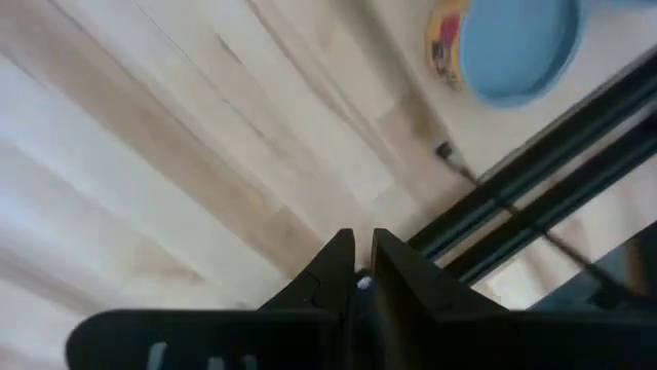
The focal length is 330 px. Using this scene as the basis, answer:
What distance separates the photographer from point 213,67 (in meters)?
0.20

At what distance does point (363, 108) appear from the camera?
0.752ft

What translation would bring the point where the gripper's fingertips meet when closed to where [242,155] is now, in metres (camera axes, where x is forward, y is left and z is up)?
(0.115, 0.070, 0.040)

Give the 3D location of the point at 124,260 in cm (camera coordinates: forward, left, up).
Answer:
(23.9, 14.9, -5.3)

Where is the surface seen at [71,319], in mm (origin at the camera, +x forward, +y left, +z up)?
(250, 197, -100)

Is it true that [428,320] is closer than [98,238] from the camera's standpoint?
Yes

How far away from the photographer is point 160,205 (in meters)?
0.23

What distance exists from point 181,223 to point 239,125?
3.29 inches

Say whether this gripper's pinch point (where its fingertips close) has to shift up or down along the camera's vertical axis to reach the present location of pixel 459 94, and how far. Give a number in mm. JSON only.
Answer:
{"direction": "up", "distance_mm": 73}

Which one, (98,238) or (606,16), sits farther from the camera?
(98,238)

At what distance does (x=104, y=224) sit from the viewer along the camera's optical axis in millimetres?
224

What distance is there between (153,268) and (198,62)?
0.507ft

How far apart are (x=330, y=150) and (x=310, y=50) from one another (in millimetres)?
68

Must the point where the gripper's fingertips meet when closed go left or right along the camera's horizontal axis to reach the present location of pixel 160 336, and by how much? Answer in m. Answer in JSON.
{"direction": "left", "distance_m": 0.028}

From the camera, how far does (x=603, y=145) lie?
0.27 metres

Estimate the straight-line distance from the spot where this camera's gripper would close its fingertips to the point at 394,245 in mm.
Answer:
20

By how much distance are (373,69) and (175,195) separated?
158mm

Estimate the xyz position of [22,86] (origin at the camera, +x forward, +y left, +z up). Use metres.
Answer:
(0.180, 0.169, 0.055)

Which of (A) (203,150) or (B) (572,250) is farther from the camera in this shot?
(B) (572,250)

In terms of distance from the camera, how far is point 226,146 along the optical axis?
0.719 ft

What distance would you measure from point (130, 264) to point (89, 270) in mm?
27

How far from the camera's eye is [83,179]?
8.20 inches

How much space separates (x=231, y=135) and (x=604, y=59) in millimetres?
239

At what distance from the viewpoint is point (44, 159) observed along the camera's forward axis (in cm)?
19.8

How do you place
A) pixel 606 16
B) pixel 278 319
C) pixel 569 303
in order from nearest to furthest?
1. pixel 278 319
2. pixel 606 16
3. pixel 569 303

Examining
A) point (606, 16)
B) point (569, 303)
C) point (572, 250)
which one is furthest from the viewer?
point (569, 303)

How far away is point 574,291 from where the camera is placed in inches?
15.08
